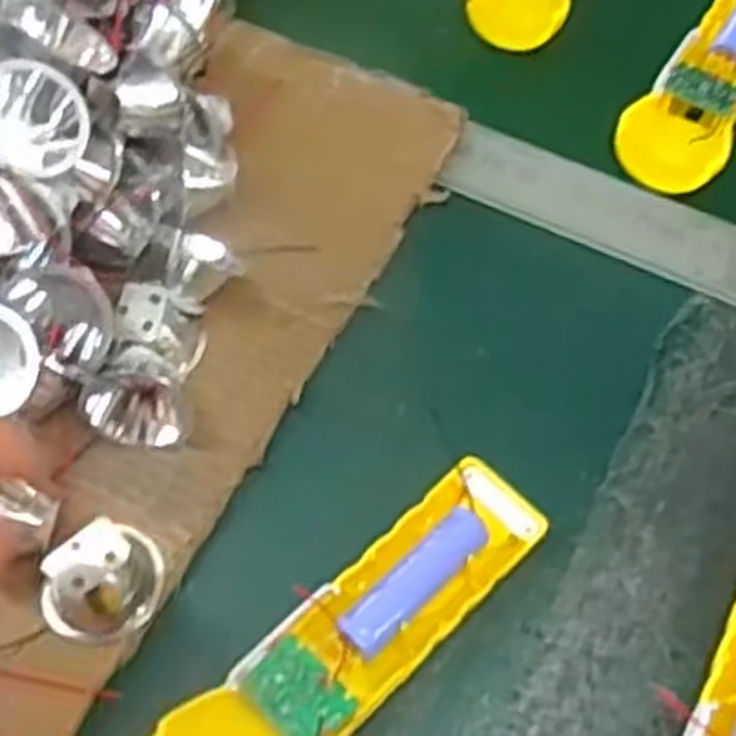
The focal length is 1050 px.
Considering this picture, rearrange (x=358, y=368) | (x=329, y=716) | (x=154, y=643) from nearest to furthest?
(x=329, y=716) → (x=154, y=643) → (x=358, y=368)

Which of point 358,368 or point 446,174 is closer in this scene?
point 358,368

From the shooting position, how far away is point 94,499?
0.415 m

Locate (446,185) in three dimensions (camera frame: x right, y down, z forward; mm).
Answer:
(37, -86, 491)

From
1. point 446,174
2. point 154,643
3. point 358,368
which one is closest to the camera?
point 154,643

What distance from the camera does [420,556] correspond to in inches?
15.11

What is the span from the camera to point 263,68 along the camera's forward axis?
521mm

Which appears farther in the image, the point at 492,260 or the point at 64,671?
the point at 492,260

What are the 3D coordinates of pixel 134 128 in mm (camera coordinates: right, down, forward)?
(-99, -101, 442)

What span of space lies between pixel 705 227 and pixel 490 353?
12.4cm

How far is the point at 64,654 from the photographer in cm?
38.7

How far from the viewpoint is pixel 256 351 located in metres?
0.447

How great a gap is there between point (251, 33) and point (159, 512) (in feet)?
0.837

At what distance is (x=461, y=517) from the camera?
39.1 centimetres

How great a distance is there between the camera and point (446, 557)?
1.260 feet

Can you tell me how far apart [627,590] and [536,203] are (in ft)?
0.607

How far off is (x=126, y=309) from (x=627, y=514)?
219 millimetres

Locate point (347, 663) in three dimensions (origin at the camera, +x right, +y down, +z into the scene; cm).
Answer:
(-0.7, 10.2, 36.9)

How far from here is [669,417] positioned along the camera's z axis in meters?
0.440

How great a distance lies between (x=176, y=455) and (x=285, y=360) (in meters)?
0.061

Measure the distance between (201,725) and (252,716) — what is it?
0.017 metres

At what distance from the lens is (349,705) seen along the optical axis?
1.190ft

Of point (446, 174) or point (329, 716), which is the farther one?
point (446, 174)
